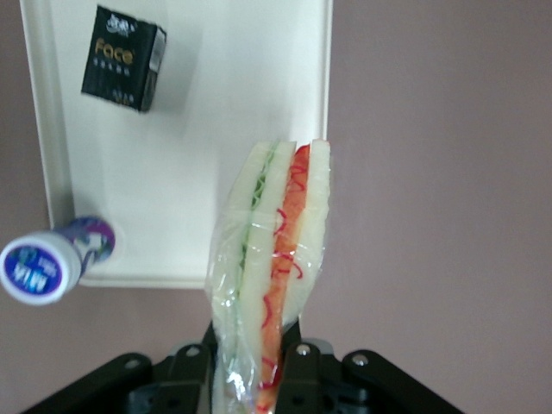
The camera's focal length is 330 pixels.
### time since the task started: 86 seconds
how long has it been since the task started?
86 seconds

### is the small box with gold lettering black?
yes, it's black.

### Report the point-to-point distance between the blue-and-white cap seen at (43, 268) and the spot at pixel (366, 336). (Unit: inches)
12

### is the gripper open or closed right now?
it's closed around the wrapped sandwich.

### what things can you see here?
there's a white tray, a small black box, a bottle or tub with a blue and white lid, a wrapped sandwich and the black gripper.

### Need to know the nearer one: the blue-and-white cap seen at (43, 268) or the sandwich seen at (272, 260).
sandwich

